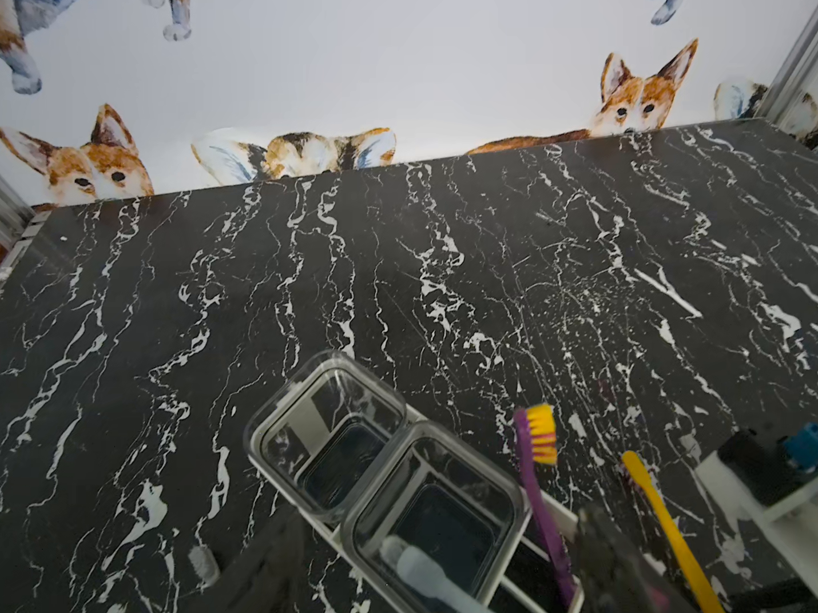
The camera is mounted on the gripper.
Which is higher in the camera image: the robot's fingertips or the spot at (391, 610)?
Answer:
the robot's fingertips
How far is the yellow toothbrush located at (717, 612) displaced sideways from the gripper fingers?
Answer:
173 millimetres right
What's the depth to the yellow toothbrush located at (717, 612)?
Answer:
239 millimetres
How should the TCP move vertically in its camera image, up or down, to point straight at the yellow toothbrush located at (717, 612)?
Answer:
down
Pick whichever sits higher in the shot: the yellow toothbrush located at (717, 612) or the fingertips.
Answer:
the fingertips
